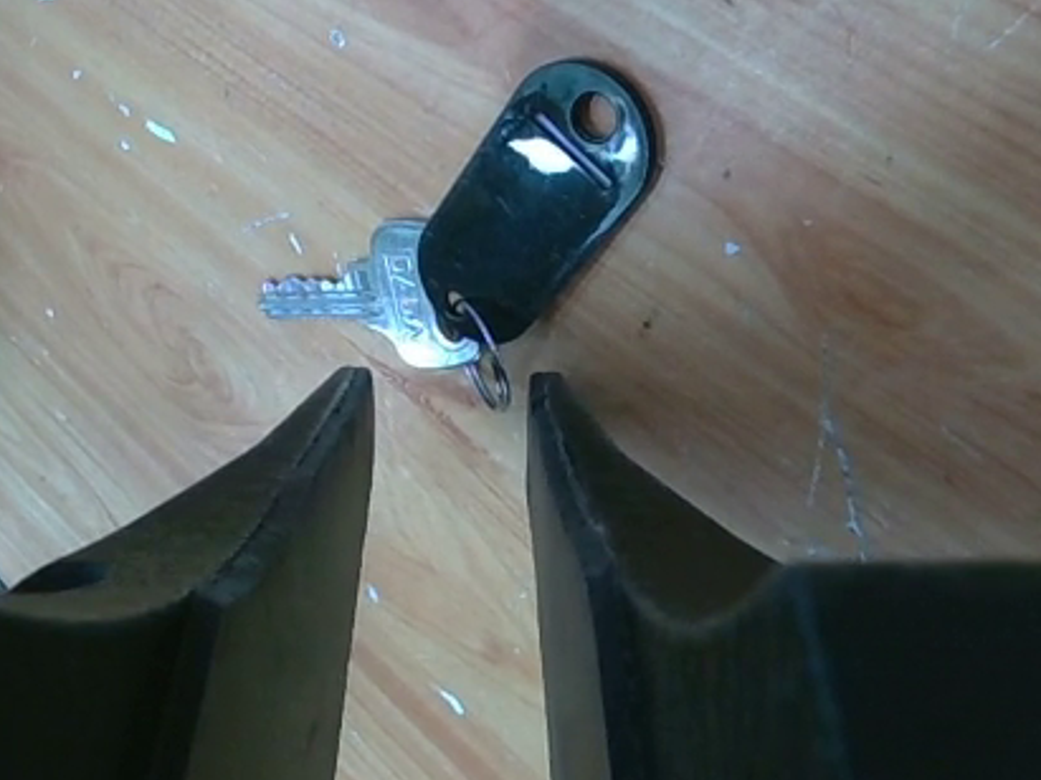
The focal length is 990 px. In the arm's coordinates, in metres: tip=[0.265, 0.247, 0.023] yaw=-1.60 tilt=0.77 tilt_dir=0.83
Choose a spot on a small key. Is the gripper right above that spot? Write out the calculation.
Small key: pixel (378, 292)
Spot straight below the gripper: (484, 372)
Gap right in the image: about -0.022 m
Gap up in the image: about 0.008 m
Image right, in the arm's axes = (cos(yaw), sin(yaw)) = (cos(-1.60), sin(-1.60)) = (-0.029, -1.000)
Image up, in the arm's axes = (-sin(yaw), cos(yaw)) = (1.000, -0.029)
Move = gap right * image right + gap up * image up = -0.022 * (-0.029, -1.000) + 0.008 * (1.000, -0.029) = (0.009, 0.022) m
New position = tip + move = (0.265, 0.247) + (0.009, 0.022) = (0.274, 0.269) m
Distance to move = sqrt(0.009^2 + 0.022^2) = 0.024 m
Lined up (within 0.02 m)? 0.024 >= 0.02, so no
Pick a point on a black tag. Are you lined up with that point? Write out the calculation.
Black tag: pixel (563, 165)
Spot straight below the gripper: (484, 372)
Gap right in the image: about 0.015 m
Gap up in the image: about 0.037 m
Image right, in the arm's axes = (cos(yaw), sin(yaw)) = (cos(-1.60), sin(-1.60)) = (-0.029, -1.000)
Image up, in the arm's axes = (-sin(yaw), cos(yaw)) = (1.000, -0.029)
Move = gap right * image right + gap up * image up = 0.015 * (-0.029, -1.000) + 0.037 * (1.000, -0.029) = (0.037, -0.016) m
New position = tip + move = (0.265, 0.247) + (0.037, -0.016) = (0.302, 0.231) m
Distance to move = sqrt(0.037^2 + (-0.016)^2) = 0.040 m
Lined up (within 0.02 m)? 0.040 >= 0.02, so no
